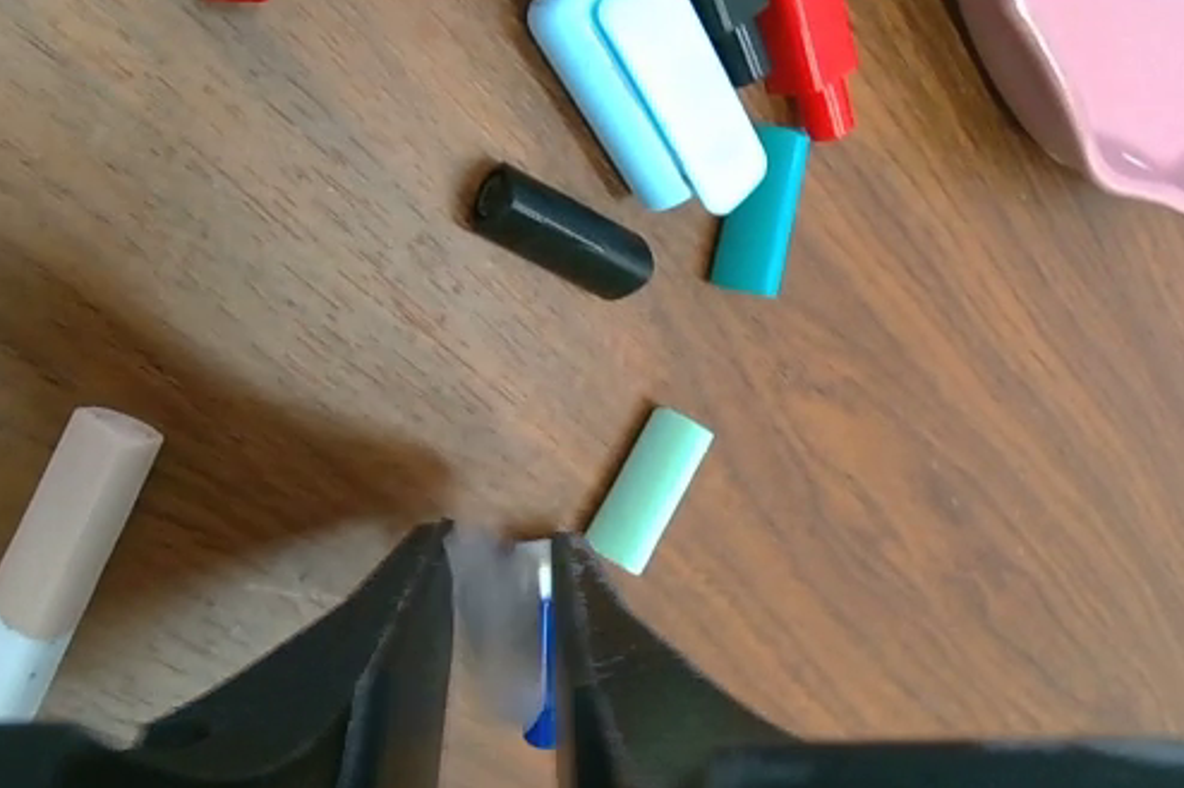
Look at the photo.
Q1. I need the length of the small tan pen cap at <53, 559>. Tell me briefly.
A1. Somewhere around 3.2 cm.

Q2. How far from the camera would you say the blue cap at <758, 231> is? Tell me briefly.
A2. 17.0 cm from the camera.

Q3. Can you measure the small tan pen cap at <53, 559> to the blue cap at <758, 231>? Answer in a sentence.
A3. It's about 12.5 cm.

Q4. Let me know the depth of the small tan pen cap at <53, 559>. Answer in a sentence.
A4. That's 12.5 cm.

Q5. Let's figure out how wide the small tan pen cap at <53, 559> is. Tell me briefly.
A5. Best guess: 1.2 cm.

